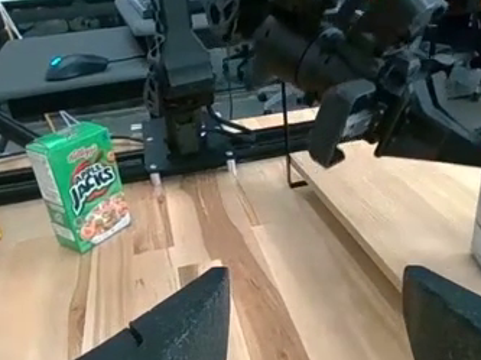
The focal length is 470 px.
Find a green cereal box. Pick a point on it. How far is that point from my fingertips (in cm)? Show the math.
Where the fingertips would meet: pixel (324, 282), depth ≈ 10.9 cm
Green cereal box: pixel (71, 155), depth ≈ 45.6 cm
Ahead = object depth - fingertip depth = 45.6 - 10.9 = 34.7 cm
Right of the fingertips ≈ -21.4 cm
Down from the fingertips ≈ -6.4 cm
Straight-line distance = √(ahead² + right² + down²) = √(34.7² + (-21.4)² + (-6.4)²) = 41.3 cm
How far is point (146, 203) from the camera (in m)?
0.602
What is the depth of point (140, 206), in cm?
59.5
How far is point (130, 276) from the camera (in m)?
0.471
